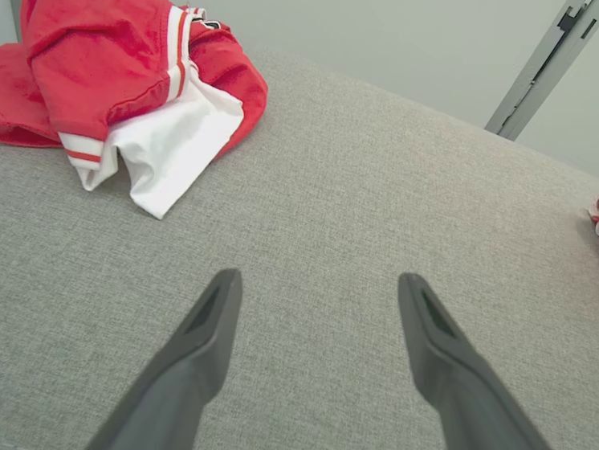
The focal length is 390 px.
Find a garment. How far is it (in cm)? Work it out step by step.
Position in the image: (127, 80)
Opposite edges: (21, 32), (231, 146)
Apparent size = √((231 − 21)² + (146 − 32)²) = 239 px
Actual size ≈ 15.2 cm
Distance from the camera = focal length × actual size / apparent size = 390 × 15.2 / 239 = 24.8 cm
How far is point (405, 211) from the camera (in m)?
0.295
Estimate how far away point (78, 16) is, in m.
0.247
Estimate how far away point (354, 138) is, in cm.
34.6
